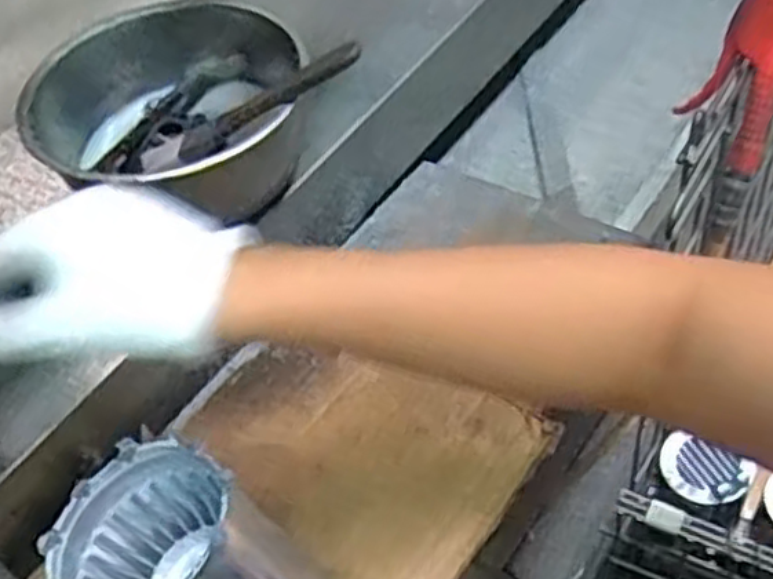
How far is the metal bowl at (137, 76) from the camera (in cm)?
63.3
